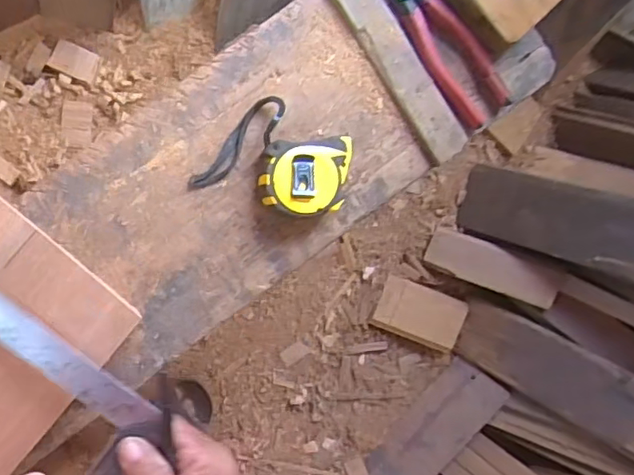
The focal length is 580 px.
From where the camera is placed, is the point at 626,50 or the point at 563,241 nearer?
the point at 563,241

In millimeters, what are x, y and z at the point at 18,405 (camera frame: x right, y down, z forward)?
(-223, 126, 389)

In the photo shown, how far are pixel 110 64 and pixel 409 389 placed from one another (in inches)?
32.29

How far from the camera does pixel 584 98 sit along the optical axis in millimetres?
1220

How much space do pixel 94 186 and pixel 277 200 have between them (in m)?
0.149

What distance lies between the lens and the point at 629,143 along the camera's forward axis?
1.126 m

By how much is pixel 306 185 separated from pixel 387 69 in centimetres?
12.9

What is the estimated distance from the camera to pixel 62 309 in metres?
0.404

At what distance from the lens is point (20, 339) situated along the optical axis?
0.370 meters

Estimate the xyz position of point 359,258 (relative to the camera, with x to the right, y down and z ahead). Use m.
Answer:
(0.069, 0.042, 1.126)

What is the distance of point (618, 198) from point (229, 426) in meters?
0.736

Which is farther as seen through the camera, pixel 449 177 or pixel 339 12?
pixel 449 177

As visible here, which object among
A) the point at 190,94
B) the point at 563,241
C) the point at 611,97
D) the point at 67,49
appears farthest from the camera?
the point at 611,97

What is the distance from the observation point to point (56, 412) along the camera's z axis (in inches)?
15.69

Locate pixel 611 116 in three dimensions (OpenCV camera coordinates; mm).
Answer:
(497, -208, 1174)

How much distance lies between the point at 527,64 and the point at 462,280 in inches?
26.05

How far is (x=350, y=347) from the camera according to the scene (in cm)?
114.7

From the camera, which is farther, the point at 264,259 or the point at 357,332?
the point at 357,332

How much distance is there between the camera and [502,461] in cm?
113.5

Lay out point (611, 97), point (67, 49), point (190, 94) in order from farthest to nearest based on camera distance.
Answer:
point (611, 97) → point (67, 49) → point (190, 94)

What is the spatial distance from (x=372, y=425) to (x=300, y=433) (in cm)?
14.4

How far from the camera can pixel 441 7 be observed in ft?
1.747

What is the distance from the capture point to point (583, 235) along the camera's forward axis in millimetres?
1027
